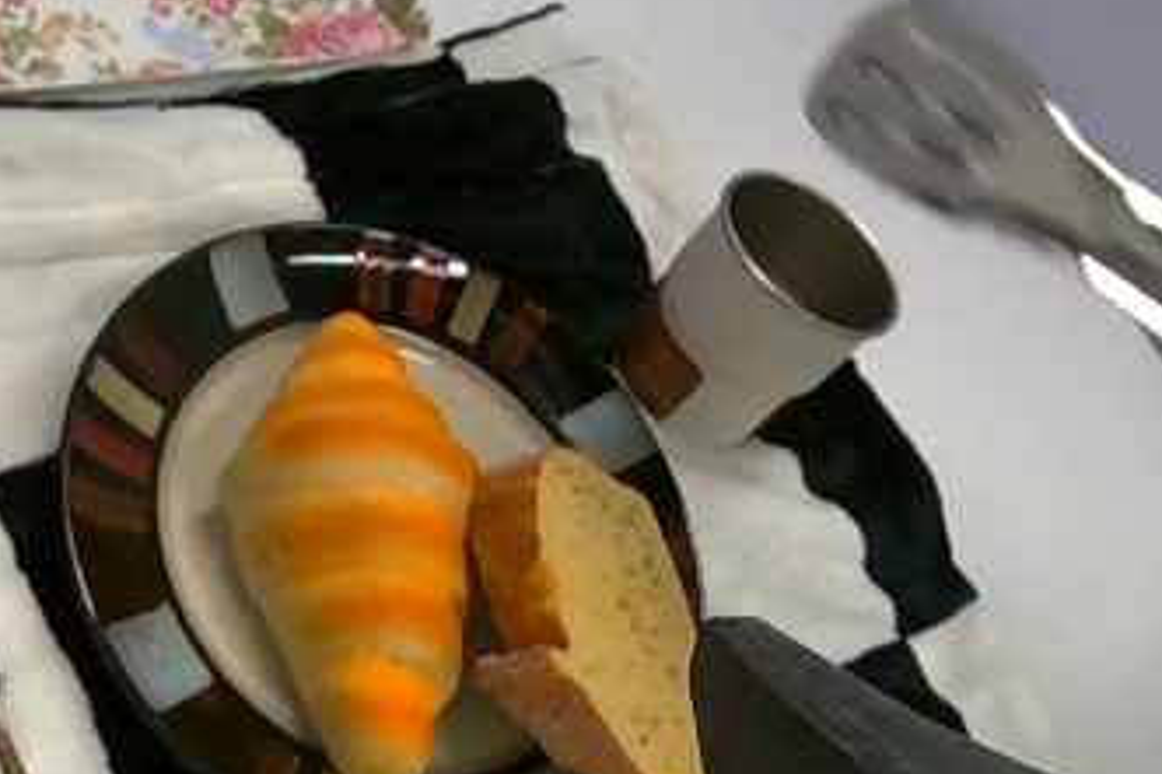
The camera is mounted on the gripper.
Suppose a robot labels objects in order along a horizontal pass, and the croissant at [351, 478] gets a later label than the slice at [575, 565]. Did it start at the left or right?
right
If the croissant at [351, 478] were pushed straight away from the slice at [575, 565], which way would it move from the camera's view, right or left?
left
